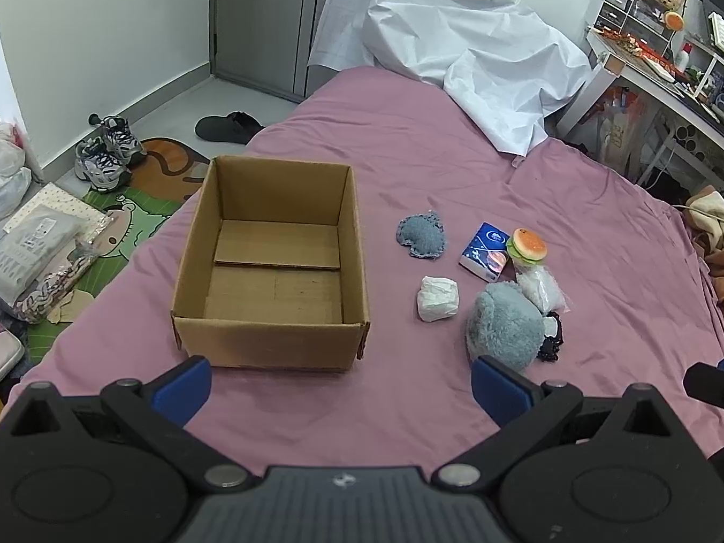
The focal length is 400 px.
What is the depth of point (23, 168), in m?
0.979
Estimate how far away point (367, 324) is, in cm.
30.9
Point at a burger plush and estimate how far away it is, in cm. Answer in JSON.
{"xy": [524, 246], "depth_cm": 44.1}
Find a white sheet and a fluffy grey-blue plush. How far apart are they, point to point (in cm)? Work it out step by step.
White sheet: pixel (414, 4), depth ≈ 77.2 cm
Fluffy grey-blue plush: pixel (420, 231), depth ≈ 48.1 cm
Offset across the image ≈ 56.6 cm
Depth offset = 77.2 - 48.1 = 29.1 cm
Distance = sqrt(offset across the image^2 + depth offset^2) = sqrt(56.6^2 + 29.1^2) = 63.6 cm
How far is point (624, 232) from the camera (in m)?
0.576
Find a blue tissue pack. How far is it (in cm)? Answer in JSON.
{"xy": [486, 255], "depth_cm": 46.2}
